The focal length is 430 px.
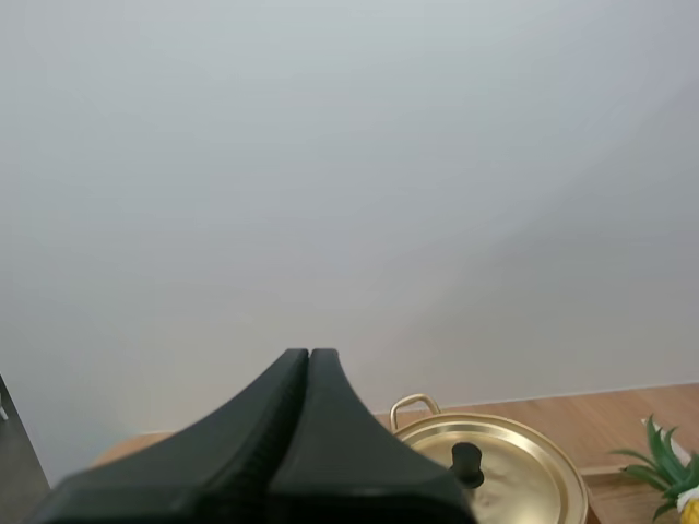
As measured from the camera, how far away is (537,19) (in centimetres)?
43.3

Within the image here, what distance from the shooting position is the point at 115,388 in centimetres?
55.4

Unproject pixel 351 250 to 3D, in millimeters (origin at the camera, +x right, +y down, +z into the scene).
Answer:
(-7, -10, 501)

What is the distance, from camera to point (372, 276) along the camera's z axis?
0.510 m

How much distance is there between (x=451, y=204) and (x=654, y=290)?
27.6 cm

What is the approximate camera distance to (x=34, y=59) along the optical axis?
442 millimetres

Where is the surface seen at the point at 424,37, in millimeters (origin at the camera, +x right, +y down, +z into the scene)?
(70, -230, 437)

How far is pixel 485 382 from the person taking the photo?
547 mm

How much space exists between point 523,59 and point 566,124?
0.279ft

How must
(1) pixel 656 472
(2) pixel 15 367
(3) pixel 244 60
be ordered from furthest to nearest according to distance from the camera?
(2) pixel 15 367 → (3) pixel 244 60 → (1) pixel 656 472

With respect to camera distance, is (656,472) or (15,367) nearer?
(656,472)

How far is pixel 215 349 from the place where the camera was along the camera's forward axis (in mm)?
538

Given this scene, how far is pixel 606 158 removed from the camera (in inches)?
18.55

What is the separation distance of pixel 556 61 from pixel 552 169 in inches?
4.44

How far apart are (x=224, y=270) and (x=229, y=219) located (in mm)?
62

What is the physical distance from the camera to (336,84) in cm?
45.0

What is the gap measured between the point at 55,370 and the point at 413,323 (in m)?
0.468

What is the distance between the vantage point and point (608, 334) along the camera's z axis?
0.529 meters

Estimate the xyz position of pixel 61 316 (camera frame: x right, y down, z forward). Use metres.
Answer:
(-0.369, 0.071, 0.525)

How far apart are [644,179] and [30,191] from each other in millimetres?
702

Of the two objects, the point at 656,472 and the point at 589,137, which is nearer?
the point at 656,472

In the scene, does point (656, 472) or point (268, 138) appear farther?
point (268, 138)

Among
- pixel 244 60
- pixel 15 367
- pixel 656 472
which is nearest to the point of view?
pixel 656 472
